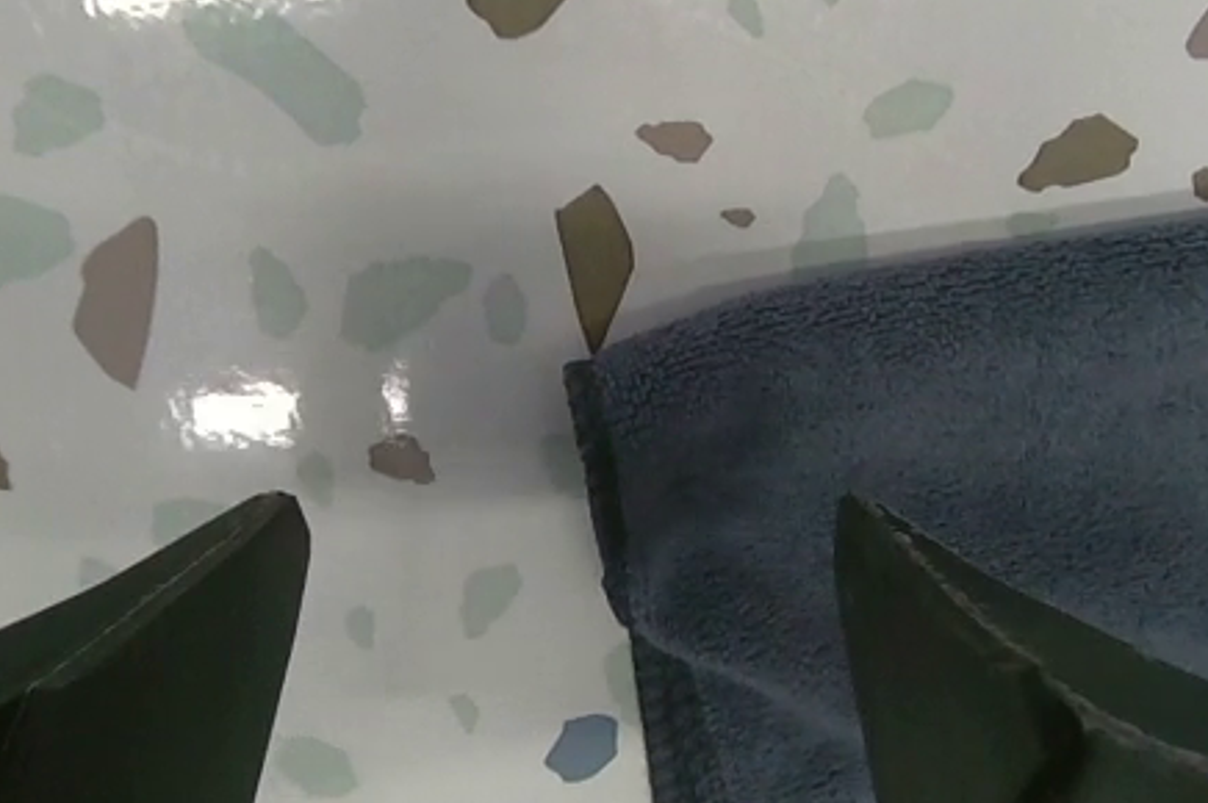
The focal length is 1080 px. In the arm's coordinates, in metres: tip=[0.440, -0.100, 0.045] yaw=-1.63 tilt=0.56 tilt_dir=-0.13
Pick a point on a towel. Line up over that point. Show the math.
Towel: pixel (1206, 433)
Where the gripper would land: (564, 439)
Offset right in the image: about 0.109 m
Offset up in the image: about -0.002 m
Image right, in the arm's axes = (cos(yaw), sin(yaw)) = (cos(-1.63), sin(-1.63)) = (-0.059, -0.998)
Image up, in the arm's axes = (-sin(yaw), cos(yaw)) = (0.998, -0.059)
Move = offset right * image right + offset up * image up = 0.109 * (-0.059, -0.998) + (-0.002) * (0.998, -0.059) = (-0.008, -0.109) m
New position = tip + move = (0.440, -0.100) + (-0.008, -0.109) = (0.432, -0.209) m
Length of the move = sqrt((-0.008)^2 + (-0.109)^2) = 0.109 m
Lined up before moving (within 0.02 m)? 0.109 >= 0.02, so no
